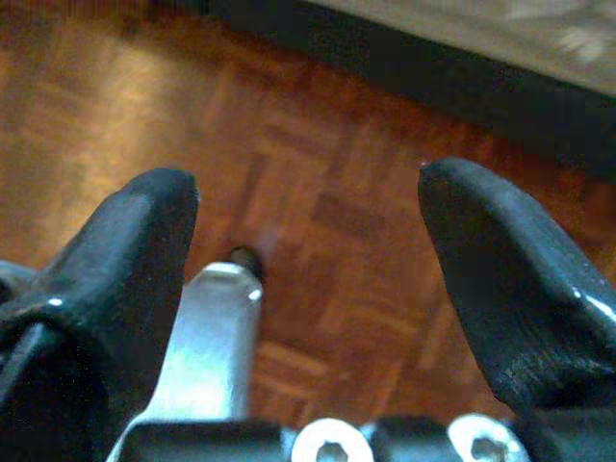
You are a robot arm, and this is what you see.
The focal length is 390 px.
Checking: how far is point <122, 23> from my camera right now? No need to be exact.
The depth is 63 cm.
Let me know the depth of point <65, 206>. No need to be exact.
Estimated at 66 cm.
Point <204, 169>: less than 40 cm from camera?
no
